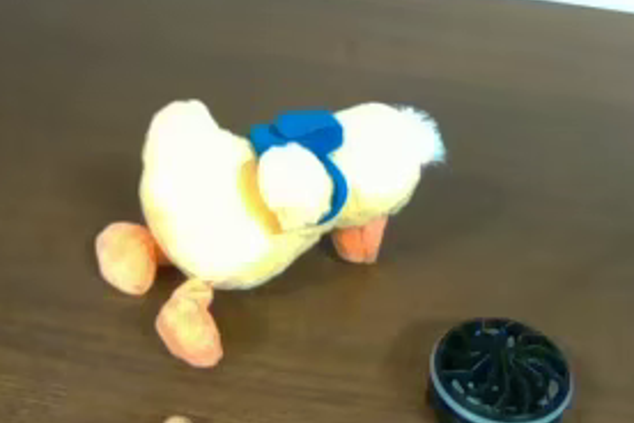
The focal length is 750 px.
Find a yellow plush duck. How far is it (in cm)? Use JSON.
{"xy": [246, 198], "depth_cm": 28.0}
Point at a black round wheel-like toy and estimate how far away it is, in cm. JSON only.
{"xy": [501, 385], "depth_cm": 26.7}
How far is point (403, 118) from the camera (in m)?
0.307
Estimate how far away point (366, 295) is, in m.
0.326
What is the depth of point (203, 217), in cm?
27.9
